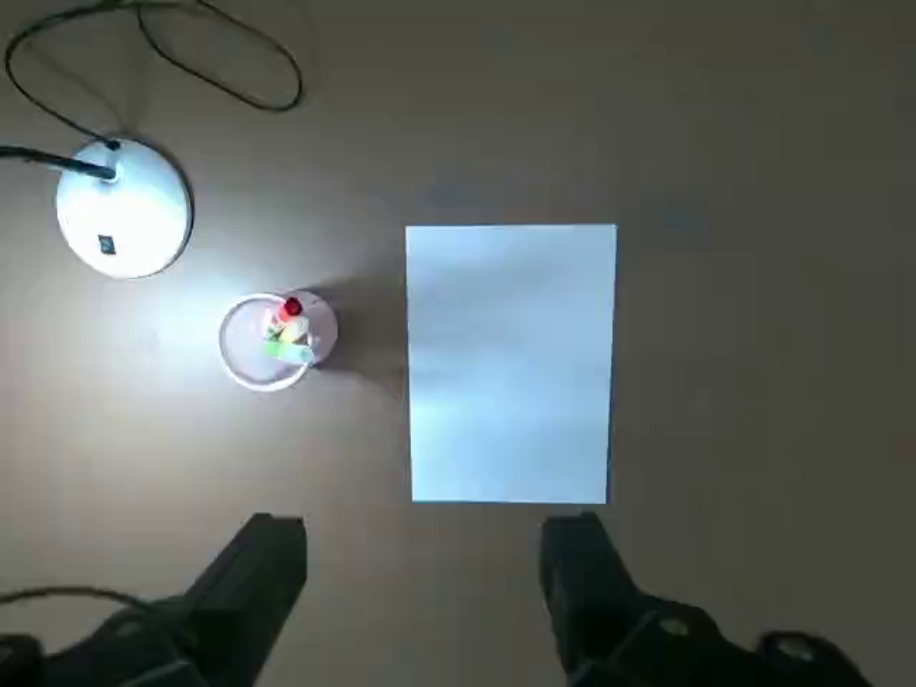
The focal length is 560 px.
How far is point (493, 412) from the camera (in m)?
0.592
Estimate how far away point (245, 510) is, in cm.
62.1
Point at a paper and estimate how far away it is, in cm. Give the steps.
Position in the image: (510, 304)
Edge pixels: (511, 226), (511, 501)
Apparent span = 501 - 226 = 275 px
True span ≈ 29.5 cm
Depth = focal length × true span / apparent span = 560 × 29.5 / 275 = 60.1 cm
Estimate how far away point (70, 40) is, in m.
0.548
